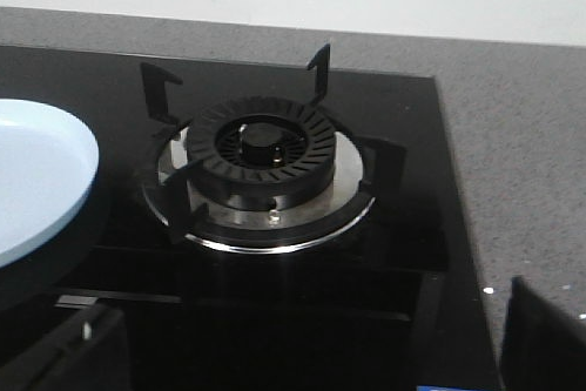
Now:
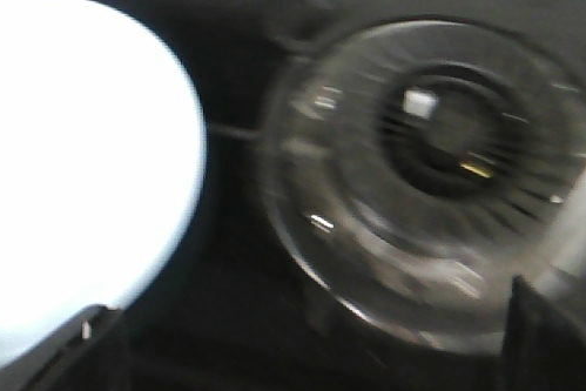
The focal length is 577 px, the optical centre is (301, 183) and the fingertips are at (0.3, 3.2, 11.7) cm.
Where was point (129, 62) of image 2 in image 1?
[53, 132]
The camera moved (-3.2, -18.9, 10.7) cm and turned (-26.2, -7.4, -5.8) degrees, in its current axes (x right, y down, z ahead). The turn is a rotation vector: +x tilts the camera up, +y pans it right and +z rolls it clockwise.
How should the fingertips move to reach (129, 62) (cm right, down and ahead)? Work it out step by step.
Match in image 1: (53, 132)
Lens distortion: small
Corrected for the turn = (53, 132) rotated by (26.2, 7.4, 5.8) degrees = (126, -183)
Parallax in y = -183 - 62 = -245 px
Pixels from centre = -183 - 183 = -366 px
Depth = (focal length · move down - pixels from centre · move ahead) / parallax = (577 · (-18.9) - (-366) · 10.7) / (-245) = (-10905.3 - (-3916.2)) / (-245) = -6989.1 / (-245) = 28.5 cm
Right of the camera = (x - centre x) · depth / focal length = (129 - 301) · 28.5 / 577 = -8.5 cm
Down from the camera = (y - centre y) · depth / focal length = (62 - 183) · 28.5 / 577 = -6.0 cm
Offset = (right, down, depth) - fingertips = (-8.5, -6.0, 28.5) - (0.3, 3.2, 11.7) = (-8.8, -9.2, 16.8) cm
If I closed now, would that point be between the fingertips? no
